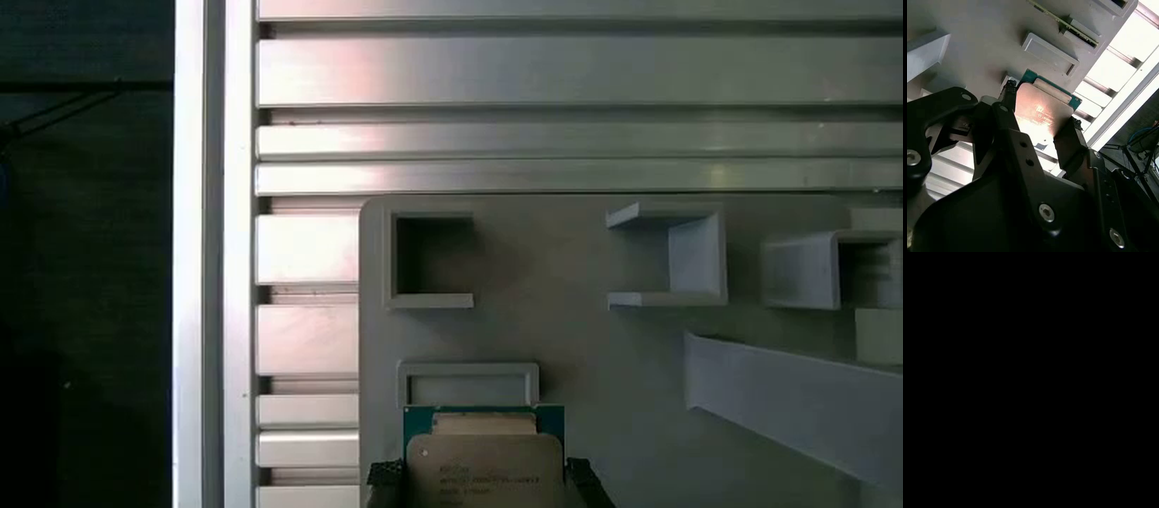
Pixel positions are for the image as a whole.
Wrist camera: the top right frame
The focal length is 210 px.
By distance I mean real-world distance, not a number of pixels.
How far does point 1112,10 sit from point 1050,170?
0.22m

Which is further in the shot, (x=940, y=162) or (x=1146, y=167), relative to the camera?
(x=1146, y=167)

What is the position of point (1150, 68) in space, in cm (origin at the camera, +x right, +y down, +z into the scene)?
(12.7, -6.2, 22.8)

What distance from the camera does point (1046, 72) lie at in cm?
22.2

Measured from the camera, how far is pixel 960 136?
0.10 m

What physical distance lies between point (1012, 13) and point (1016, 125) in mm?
140

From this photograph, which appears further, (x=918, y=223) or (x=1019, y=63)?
(x=1019, y=63)

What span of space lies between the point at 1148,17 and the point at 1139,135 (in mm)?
1122

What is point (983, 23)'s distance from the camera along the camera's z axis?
0.646 feet

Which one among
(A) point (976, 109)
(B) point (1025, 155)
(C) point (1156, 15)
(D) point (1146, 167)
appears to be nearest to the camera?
(B) point (1025, 155)

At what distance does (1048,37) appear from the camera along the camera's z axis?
0.667ft

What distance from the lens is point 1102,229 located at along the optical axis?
0.07 m

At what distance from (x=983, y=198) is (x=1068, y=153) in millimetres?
83

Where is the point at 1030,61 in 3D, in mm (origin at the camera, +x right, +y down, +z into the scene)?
(-3, -67, 216)

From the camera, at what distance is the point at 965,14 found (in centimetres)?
19.3

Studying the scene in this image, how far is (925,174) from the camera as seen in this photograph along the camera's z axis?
6.1 cm

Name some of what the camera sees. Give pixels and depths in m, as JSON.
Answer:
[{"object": "grey fixture plate", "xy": [977, 36], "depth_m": 0.203}, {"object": "cpu", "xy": [1042, 111], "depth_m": 0.151}]

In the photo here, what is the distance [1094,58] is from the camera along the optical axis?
21.4cm
